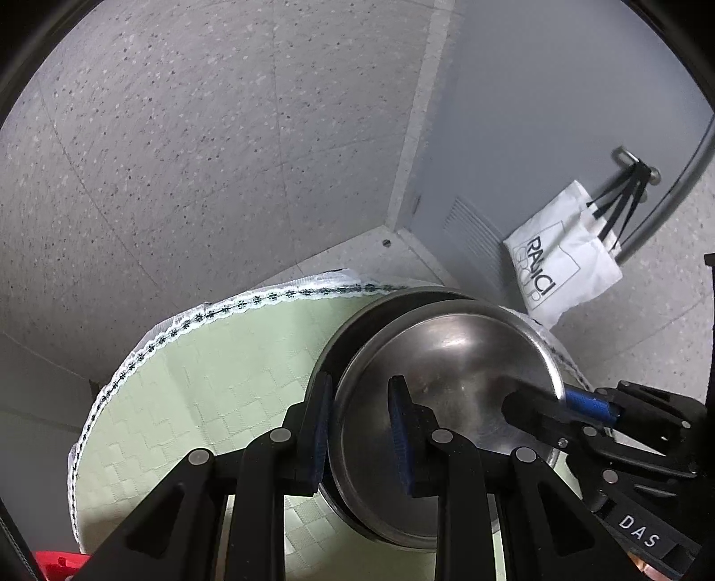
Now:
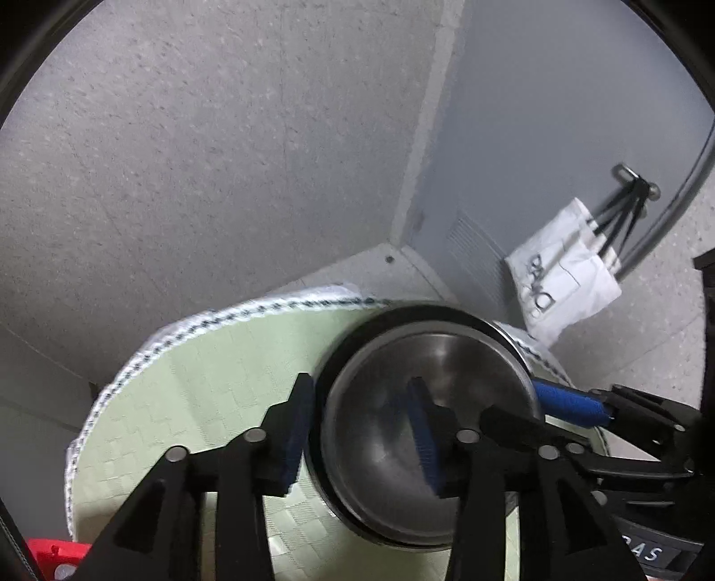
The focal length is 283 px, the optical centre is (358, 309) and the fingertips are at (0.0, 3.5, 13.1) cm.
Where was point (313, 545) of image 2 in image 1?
[321, 544]
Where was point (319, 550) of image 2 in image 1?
[326, 548]
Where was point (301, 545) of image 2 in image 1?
[309, 544]
